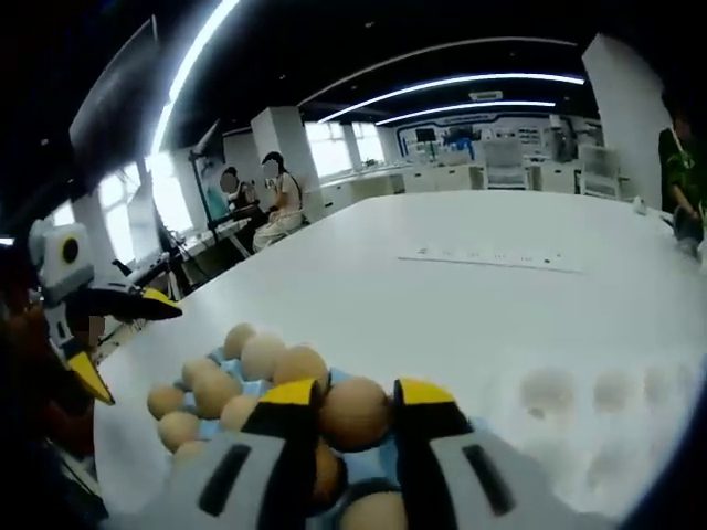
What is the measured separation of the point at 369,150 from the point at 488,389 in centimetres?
650.3

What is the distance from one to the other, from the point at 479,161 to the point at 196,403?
255.8 cm

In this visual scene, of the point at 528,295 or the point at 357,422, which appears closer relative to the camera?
the point at 357,422

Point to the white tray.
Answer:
(597,420)

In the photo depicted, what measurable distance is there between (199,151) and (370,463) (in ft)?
6.952

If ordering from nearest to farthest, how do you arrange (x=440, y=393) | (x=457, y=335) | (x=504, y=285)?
(x=440, y=393) → (x=457, y=335) → (x=504, y=285)

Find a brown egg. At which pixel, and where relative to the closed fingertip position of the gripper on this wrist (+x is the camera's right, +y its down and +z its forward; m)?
(354, 412), offset (-0.013, 0.015, -0.026)

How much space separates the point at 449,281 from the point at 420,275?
44 millimetres

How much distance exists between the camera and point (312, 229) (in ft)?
2.410

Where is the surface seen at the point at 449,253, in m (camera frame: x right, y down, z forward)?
(0.147, -0.031, 0.349)

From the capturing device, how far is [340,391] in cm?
11.5

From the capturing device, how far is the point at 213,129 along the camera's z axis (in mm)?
1219

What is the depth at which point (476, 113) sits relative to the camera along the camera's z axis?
485.2 cm

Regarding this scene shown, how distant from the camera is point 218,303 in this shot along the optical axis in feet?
1.325

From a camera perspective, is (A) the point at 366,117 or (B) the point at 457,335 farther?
(A) the point at 366,117

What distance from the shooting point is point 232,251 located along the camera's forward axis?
197.3 cm

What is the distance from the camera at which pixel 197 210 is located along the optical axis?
11.756 ft

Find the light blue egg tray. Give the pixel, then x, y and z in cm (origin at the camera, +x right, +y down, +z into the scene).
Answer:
(227, 364), at (-11.5, 8.1, 17.1)

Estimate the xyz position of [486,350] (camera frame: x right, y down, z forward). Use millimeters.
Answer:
(112, 67, 169)

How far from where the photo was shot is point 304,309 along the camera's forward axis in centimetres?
30.6
